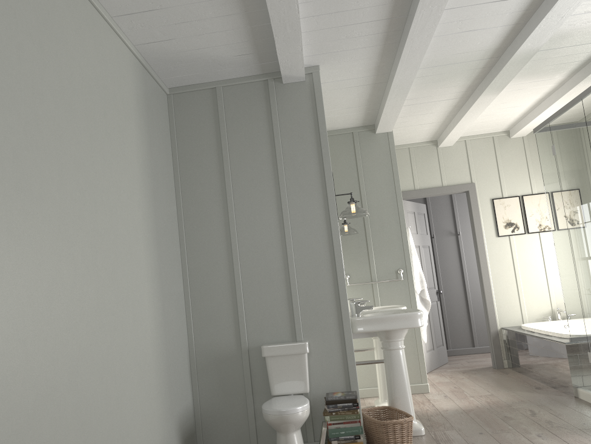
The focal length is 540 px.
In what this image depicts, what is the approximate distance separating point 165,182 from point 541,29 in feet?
8.97

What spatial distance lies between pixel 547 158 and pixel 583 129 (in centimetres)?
69

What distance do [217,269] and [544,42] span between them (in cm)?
283

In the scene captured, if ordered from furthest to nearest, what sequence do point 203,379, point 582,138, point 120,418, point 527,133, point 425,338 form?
point 527,133, point 425,338, point 582,138, point 203,379, point 120,418

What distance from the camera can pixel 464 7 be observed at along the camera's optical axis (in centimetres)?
345

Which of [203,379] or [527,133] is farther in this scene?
[527,133]

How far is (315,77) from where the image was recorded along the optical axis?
403 cm

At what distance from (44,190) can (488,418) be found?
375 centimetres

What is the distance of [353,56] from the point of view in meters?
3.96

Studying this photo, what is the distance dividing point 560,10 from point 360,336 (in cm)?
256

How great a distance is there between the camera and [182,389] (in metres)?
3.57

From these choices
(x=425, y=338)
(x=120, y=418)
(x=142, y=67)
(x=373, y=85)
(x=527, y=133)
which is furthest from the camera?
(x=527, y=133)

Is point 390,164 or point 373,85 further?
point 390,164

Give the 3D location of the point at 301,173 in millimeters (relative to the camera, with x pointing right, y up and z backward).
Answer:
(41, 359, -3961)

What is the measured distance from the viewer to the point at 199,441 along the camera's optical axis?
148 inches

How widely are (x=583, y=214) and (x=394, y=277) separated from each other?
72.9 inches

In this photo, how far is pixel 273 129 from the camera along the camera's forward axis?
400 cm

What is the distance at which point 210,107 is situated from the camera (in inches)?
160

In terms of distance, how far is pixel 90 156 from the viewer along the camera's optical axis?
2.49m

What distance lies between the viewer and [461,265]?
7.85 meters

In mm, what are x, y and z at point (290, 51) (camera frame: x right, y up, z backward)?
(-30, 1113, -3514)

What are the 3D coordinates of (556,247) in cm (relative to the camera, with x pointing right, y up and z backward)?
(227, -23, -486)

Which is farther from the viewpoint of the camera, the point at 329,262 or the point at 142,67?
the point at 329,262
